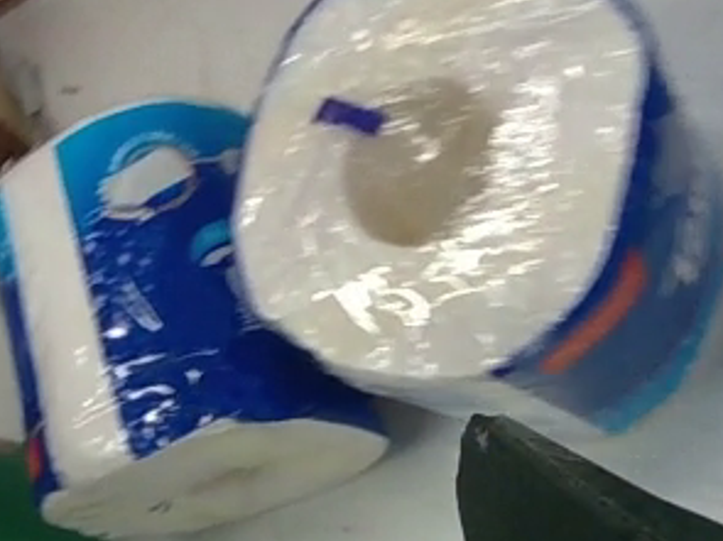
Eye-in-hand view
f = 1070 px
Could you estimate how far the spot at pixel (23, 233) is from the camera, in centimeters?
32.0 centimeters.
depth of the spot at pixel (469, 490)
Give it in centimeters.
14.8 centimeters.
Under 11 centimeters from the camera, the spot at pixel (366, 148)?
No.
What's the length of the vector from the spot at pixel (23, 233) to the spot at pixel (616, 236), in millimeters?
179 millimeters.
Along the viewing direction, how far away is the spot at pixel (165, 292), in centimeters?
29.4 centimeters.
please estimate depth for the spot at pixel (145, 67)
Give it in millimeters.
453 millimeters.
